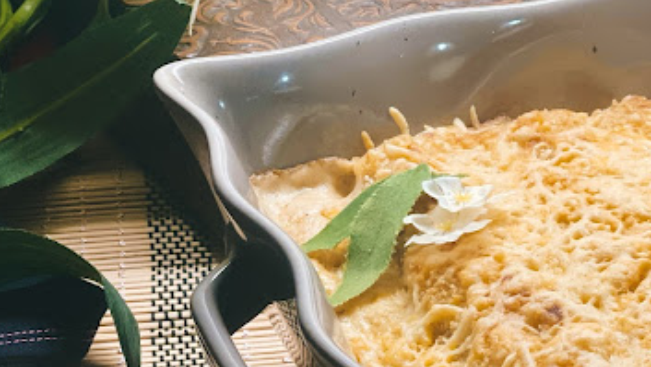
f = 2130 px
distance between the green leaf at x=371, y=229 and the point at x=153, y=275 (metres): 0.117
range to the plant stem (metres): 0.832
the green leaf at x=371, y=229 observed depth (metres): 0.707
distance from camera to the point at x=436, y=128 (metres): 0.774
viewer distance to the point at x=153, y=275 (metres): 0.787
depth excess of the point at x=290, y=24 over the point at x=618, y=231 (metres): 0.173
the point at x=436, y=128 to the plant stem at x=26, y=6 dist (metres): 0.177
